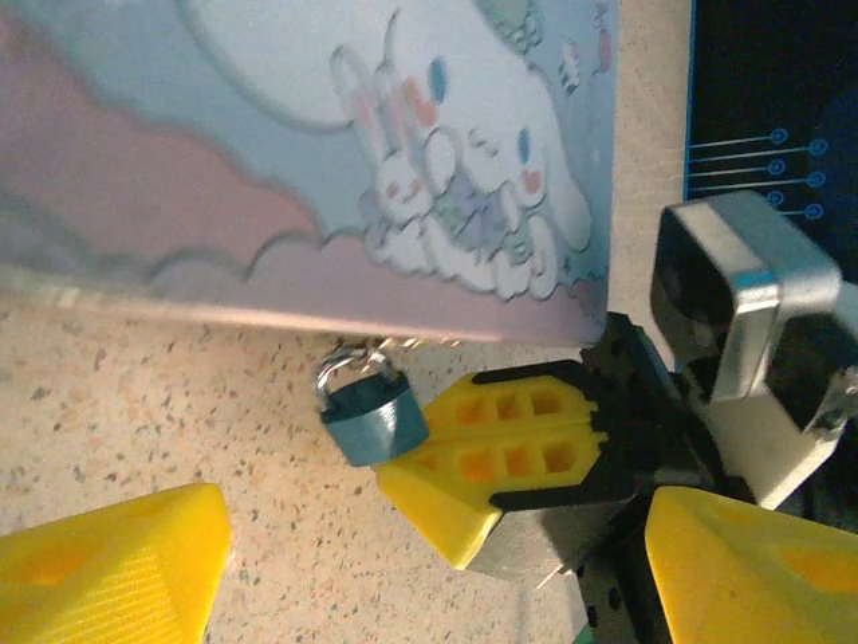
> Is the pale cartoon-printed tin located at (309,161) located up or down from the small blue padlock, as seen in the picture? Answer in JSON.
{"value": "up"}
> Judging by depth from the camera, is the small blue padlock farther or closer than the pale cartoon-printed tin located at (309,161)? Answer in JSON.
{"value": "farther"}
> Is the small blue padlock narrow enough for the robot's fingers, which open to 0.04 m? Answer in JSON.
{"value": true}
